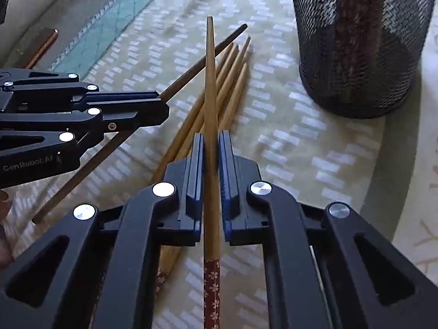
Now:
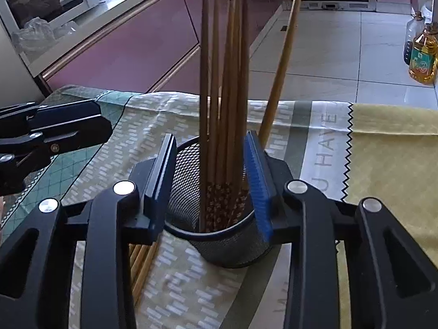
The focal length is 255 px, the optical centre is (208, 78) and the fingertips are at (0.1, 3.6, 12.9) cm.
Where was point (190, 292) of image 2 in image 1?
[302, 162]
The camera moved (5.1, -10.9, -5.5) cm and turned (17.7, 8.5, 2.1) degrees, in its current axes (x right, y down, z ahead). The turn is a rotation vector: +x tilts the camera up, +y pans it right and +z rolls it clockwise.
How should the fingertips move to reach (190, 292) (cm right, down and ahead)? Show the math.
Same point in image 1: (302, 162)
Lens distortion: too large to triangulate
Estimated depth ≈ 16.7 cm
Right of the camera ≈ -1.6 cm
Down from the camera ≈ 19.0 cm
From the fingertips = (right, down, depth) − fingertips = (-1.6, 19.0, 16.7) − (0.1, 3.6, 12.9) = (-1.7, 15.4, 3.8) cm
Between the fingers? no
